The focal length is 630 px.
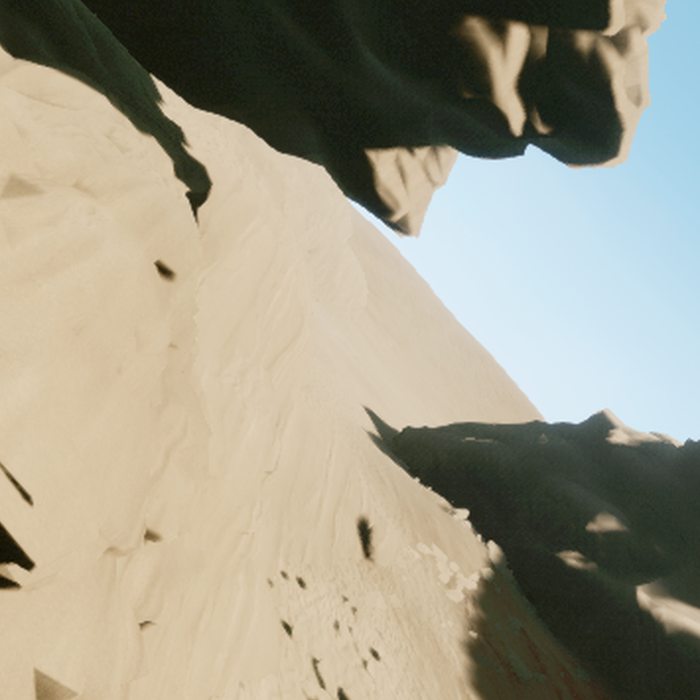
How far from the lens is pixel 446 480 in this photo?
43.4m

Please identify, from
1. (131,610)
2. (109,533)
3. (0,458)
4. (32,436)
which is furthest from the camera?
(131,610)

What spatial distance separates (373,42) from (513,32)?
2276 millimetres

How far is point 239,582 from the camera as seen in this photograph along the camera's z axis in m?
15.8

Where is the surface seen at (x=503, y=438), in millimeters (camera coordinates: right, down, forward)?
(12801, 6932, 52135)

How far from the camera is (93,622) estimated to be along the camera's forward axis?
21.9ft

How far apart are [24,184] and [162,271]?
2.67m

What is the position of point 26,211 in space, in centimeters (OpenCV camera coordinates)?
(-323, -144, 661)

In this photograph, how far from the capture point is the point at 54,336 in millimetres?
6226

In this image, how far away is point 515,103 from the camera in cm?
976

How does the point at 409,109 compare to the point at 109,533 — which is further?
the point at 409,109

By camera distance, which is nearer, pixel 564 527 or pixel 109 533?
pixel 109 533

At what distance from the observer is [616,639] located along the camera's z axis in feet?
97.0

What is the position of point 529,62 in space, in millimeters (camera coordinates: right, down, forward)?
(2875, -4604, 9267)

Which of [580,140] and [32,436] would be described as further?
[580,140]

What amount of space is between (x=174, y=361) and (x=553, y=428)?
47.9 meters

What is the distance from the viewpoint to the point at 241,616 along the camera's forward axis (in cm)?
1533

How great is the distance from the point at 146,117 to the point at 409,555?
890 inches

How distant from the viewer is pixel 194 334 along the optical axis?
35.0ft

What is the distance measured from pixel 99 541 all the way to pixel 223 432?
25.7 feet

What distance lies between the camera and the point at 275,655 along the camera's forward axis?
16.3m

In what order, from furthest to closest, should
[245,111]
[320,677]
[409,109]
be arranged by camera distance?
[320,677] → [245,111] → [409,109]

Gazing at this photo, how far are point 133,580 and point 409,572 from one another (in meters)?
20.6
